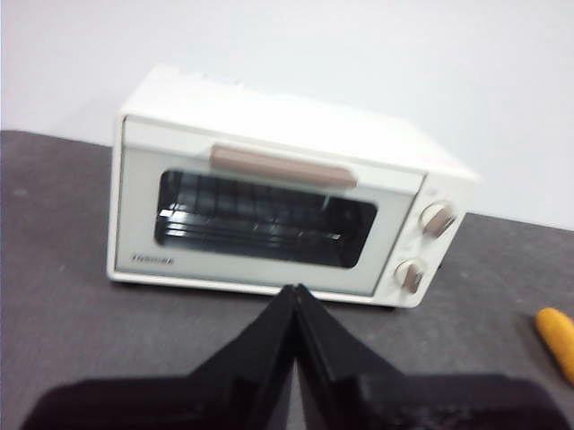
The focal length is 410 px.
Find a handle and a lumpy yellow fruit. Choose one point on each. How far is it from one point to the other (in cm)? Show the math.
Handle: at (239, 160), depth ≈ 35.3 cm
Lumpy yellow fruit: at (554, 326), depth ≈ 53.7 cm
Offset in the image plane ≈ 43.5 cm
Depth offset = 53.7 − 35.3 = 18.4 cm
Distance = √(offset in the image plane² + depth offset²) = √(43.5² + 18.4²) = 47.2 cm
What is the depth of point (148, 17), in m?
0.668
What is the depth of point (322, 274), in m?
0.465
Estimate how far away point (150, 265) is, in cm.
42.1
